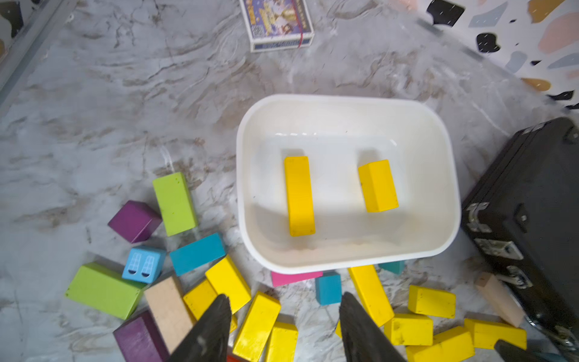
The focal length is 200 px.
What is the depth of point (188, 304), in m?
0.210
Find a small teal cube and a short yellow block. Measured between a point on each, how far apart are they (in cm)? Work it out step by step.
Small teal cube: pixel (145, 260), depth ≈ 20.2 cm
Short yellow block: pixel (431, 302), depth ≈ 26.3 cm
Difference in the image plane ≈ 33.5 cm
Depth difference = 26.3 − 20.2 = 6.1 cm
Distance = √(difference in the image plane² + depth difference²) = √(33.5² + 6.1²) = 34.1 cm
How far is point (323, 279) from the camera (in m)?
0.239
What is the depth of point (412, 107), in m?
0.232
